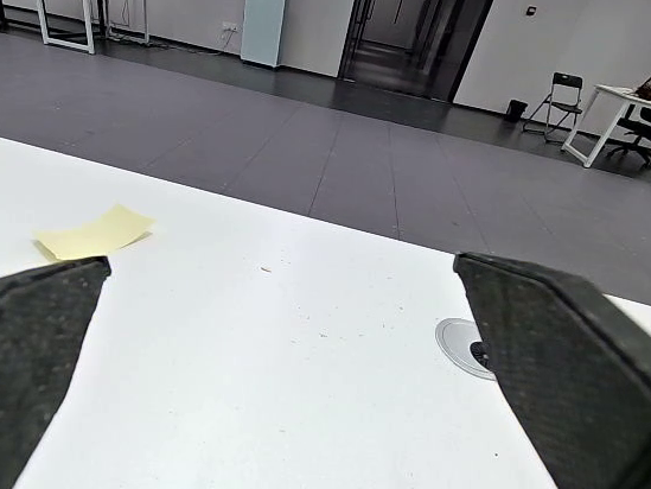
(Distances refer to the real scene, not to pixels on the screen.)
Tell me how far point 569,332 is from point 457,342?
279 mm

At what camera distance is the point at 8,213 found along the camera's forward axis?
1.126 feet

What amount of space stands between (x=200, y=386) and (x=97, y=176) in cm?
34.2

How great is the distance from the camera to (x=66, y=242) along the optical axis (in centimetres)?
32.5

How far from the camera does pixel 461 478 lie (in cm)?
22.1

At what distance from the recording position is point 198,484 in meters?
0.19

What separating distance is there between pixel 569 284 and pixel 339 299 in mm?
275

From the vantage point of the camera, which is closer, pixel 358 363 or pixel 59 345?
pixel 59 345

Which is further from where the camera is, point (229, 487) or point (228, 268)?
point (228, 268)

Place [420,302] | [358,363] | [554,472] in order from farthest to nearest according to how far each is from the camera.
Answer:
[420,302]
[358,363]
[554,472]

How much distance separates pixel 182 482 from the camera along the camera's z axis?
0.18m

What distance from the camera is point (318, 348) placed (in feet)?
0.93

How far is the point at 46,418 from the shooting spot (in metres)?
0.07

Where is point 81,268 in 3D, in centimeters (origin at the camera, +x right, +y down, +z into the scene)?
(-5.8, 0.6, 8.2)

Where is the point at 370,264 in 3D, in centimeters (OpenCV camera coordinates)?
(5.0, 2.2, 40.3)

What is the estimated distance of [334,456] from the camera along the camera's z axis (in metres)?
0.21

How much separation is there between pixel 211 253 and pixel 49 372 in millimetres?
294

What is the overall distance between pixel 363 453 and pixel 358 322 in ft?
0.38

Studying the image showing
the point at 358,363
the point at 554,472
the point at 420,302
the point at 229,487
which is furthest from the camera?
the point at 420,302

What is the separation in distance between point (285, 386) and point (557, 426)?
8.13 inches

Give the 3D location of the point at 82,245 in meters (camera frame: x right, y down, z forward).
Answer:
(-0.229, 0.001, 0.327)

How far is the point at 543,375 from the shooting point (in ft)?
0.22

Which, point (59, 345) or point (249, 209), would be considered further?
point (249, 209)
